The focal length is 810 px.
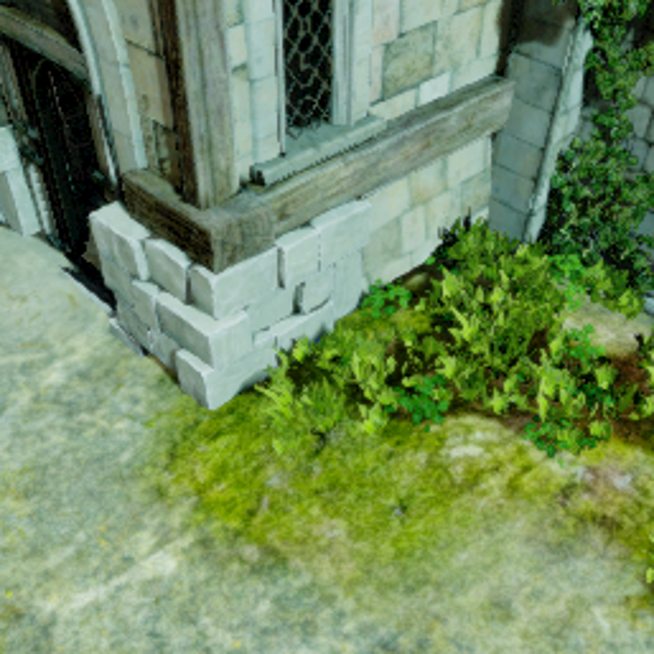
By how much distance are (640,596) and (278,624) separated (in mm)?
2751

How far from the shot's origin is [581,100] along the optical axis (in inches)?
351

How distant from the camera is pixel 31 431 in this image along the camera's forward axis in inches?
299

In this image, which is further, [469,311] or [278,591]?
[469,311]

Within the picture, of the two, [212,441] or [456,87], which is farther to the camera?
[456,87]

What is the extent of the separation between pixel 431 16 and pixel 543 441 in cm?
403

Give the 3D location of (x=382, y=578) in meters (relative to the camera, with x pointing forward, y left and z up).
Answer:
(6.25, -0.45, -2.03)

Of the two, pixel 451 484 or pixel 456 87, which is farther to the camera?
pixel 456 87

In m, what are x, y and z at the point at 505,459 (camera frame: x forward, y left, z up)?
(6.93, -1.55, -1.18)

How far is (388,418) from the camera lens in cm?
728

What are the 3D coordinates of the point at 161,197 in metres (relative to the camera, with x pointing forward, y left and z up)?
(7.04, 1.37, 1.03)

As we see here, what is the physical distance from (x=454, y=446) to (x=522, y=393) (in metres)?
0.93

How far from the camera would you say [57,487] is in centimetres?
705

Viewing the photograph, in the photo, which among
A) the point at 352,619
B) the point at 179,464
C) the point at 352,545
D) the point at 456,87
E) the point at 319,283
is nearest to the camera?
the point at 352,619

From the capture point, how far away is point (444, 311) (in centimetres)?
822

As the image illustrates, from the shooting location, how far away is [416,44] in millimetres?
7971

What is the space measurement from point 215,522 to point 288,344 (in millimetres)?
1937

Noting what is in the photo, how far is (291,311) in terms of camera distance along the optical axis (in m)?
7.84

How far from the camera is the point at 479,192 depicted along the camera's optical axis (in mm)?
9488

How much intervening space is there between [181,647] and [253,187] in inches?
151

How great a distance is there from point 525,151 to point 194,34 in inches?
169

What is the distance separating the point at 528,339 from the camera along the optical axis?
7575mm

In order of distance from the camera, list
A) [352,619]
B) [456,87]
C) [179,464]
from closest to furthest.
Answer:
[352,619] → [179,464] → [456,87]
